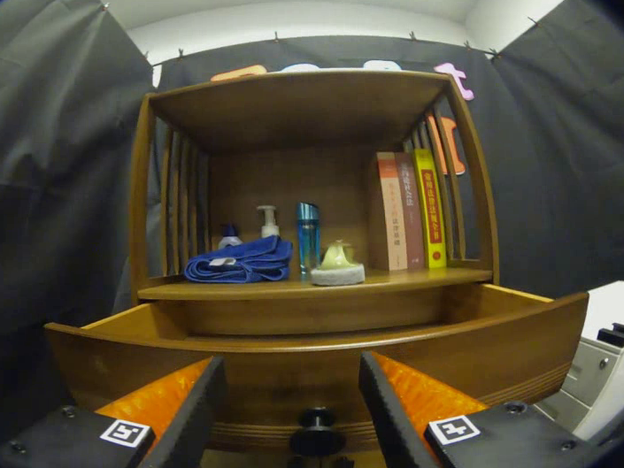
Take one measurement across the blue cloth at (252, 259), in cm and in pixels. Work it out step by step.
Physical span ≈ 19.7 cm
Edge pixels: (188, 264), (290, 257)
Span in the image = √((290 - 188)² + (264 - 257)²) = 102 px
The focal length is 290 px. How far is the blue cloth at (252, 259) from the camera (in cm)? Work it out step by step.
Depth = focal length × physical span / span in the image = 290 × 19.7 / 102 = 56.0 cm
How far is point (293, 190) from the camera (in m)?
0.80
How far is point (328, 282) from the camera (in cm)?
42.7
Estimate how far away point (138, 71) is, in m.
1.13
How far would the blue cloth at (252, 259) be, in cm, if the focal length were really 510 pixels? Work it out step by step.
Depth = focal length × physical span / span in the image = 510 × 19.7 / 102 = 98.5 cm
